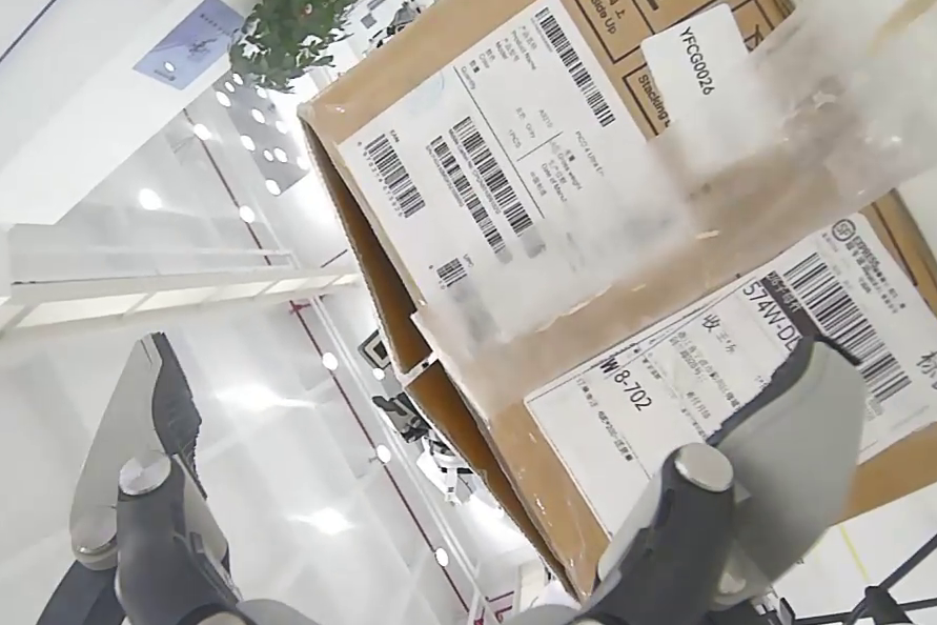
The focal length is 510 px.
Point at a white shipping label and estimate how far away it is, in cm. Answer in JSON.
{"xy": [521, 142], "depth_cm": 18.7}
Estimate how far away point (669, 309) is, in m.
0.180
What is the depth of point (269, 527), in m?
4.149
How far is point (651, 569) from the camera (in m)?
0.067
